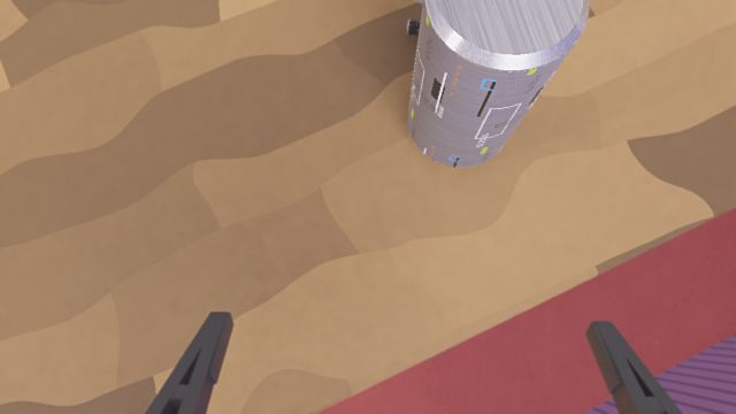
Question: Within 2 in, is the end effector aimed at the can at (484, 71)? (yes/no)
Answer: yes

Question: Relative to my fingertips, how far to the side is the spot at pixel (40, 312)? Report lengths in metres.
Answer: It comes to 0.207 m to the left.

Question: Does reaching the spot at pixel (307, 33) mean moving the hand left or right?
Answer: Pretty sure it's left.

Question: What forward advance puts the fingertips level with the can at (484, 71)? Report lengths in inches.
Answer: 4.3 in from the fingertips.

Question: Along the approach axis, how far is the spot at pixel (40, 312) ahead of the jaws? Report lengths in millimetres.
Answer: Roughly 104 mm ahead of the tips.

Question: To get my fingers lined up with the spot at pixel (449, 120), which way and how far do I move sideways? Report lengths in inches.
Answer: For the spot at pixel (449, 120): 1.1 in to the right.

